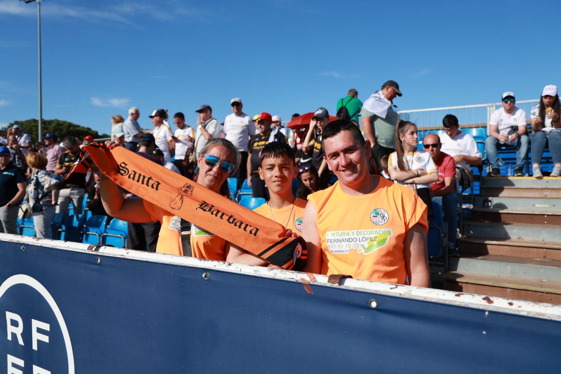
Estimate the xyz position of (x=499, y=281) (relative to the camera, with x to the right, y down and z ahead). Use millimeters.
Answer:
(2739, 1176, 5031)

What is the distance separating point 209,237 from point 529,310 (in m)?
1.54

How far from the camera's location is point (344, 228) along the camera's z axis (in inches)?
76.9

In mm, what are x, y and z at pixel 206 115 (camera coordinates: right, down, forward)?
(-1624, -1578, 8836)

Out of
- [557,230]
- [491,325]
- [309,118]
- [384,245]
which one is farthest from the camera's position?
[309,118]

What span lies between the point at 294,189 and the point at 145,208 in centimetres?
316

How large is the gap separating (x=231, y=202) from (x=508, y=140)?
766 cm

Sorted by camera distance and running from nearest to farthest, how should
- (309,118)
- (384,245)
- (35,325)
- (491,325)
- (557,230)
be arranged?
(491,325) → (384,245) → (35,325) → (557,230) → (309,118)

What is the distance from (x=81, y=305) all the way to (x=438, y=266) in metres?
5.16

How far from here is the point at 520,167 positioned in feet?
25.0

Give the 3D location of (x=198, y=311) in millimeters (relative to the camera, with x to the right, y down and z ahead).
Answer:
(-355, 544, 1754)

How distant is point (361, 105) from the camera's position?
24.3 feet

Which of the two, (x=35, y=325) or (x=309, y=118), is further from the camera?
(x=309, y=118)

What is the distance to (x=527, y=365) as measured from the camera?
112cm

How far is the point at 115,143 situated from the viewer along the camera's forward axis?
2426mm

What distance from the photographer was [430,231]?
5.42m

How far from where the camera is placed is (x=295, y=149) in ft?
27.7

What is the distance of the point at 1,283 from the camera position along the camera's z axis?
2.62 m

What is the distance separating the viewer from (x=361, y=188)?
6.68ft

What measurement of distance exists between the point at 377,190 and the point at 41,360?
2.13 metres

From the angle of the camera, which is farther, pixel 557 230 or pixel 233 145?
pixel 557 230

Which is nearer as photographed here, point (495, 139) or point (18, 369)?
point (18, 369)

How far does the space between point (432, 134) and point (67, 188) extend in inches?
284
